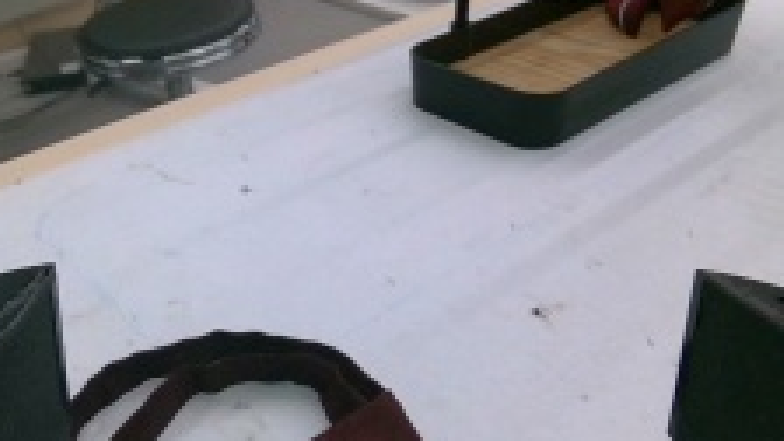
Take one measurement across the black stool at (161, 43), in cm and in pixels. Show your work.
Actual span ≈ 27.5 cm
Edges: (78, 43), (246, 43)
Span in pixels = 246 - 78 = 168 px
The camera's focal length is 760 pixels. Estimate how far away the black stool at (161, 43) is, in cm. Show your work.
Distance = focal length * actual span / span in pixels = 760 * 27.5 / 168 = 124.4 cm
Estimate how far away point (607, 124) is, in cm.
39.5
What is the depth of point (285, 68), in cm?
54.8
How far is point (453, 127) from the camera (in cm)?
40.6
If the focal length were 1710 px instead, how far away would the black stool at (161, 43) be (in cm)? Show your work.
Distance = focal length * actual span / span in pixels = 1710 * 27.5 / 168 = 279.9 cm
